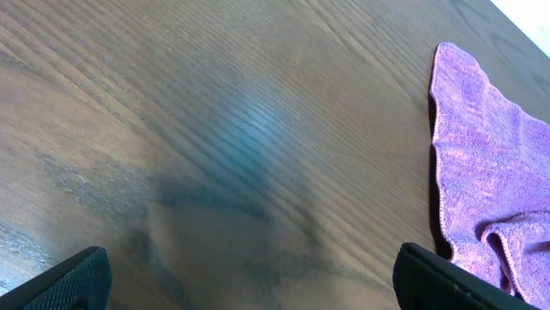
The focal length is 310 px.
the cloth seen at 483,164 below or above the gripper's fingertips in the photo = above
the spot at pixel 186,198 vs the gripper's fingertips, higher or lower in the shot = higher
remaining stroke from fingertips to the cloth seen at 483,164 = 0.213 m
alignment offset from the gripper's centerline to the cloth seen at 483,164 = 0.248 m to the right; 0.083 m down
